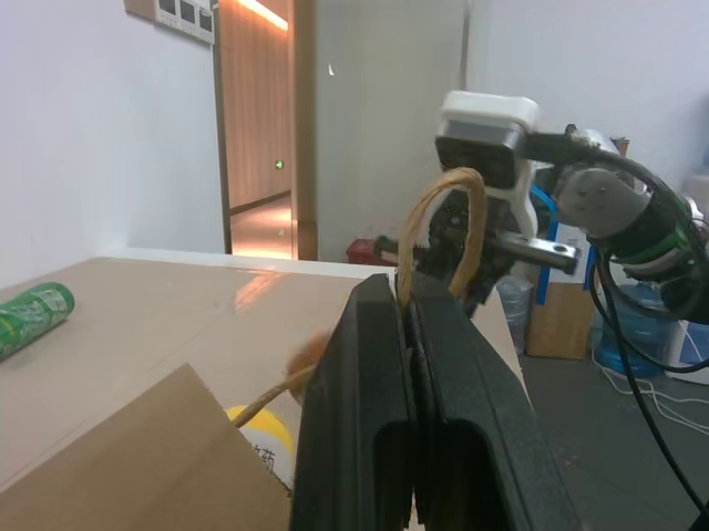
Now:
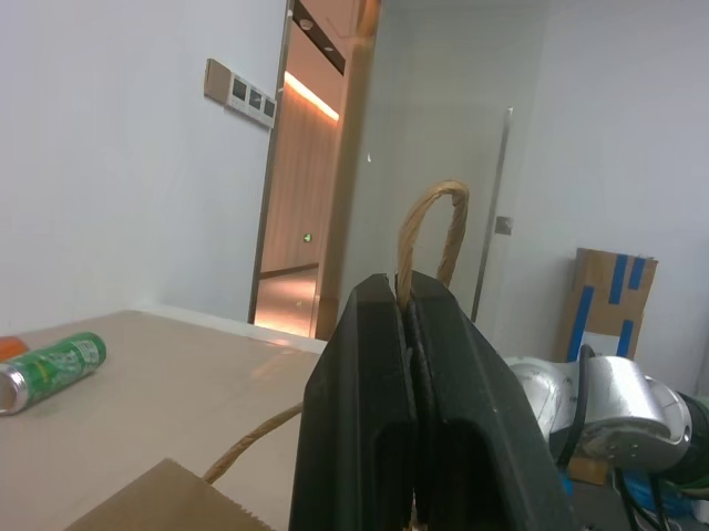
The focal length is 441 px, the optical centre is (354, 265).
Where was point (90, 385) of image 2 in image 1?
[63, 333]
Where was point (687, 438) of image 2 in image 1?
moved
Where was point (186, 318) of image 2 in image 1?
[157, 257]
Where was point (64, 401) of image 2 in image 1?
[38, 350]
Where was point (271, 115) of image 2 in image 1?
[210, 29]
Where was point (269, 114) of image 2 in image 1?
[207, 28]
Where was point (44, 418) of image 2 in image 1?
[20, 369]
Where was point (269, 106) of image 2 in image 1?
[205, 19]
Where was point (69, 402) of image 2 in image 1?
[43, 351]
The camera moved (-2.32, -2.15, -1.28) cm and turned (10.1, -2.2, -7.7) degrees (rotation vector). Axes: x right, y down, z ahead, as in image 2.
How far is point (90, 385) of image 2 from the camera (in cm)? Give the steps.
Same point in image 1: (63, 333)
Lens distortion: small
Corrected for the turn = (63, 333) rotated by (-10.1, 2.2, 7.7) degrees = (65, 373)
Disparity in x = 65 - 90 = -25 px
Pixels from centre = 65 - 354 = -289 px
Depth = (focal length * move right - pixels from centre * move ahead) / disparity = (441 * (-2.32) - (-289) * (-1.28)) / (-25) = (-1023.12 - 369.92) / (-25) = -1393.04 / (-25) = 55.7 cm
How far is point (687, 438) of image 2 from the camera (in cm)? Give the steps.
Same point in image 1: it moved, so can't triangulate
Depth ≈ 27.9 cm
